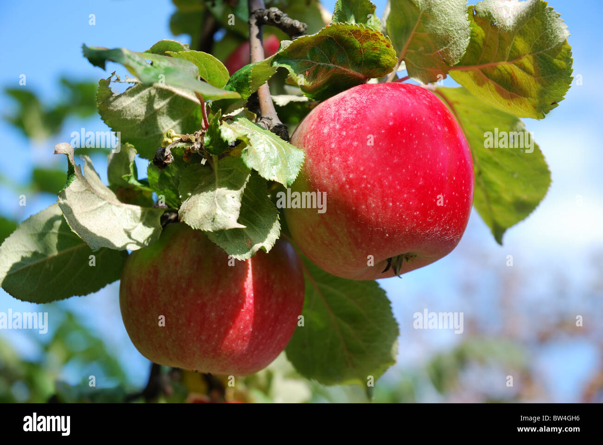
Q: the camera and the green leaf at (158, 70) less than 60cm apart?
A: yes
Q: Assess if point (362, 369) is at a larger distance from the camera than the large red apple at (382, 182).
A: yes
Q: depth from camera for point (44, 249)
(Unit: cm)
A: 34.5cm
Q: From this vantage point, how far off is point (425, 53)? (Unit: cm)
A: 33.2cm
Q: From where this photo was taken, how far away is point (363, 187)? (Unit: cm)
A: 30.0cm
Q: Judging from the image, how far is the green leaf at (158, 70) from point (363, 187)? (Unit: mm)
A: 93mm
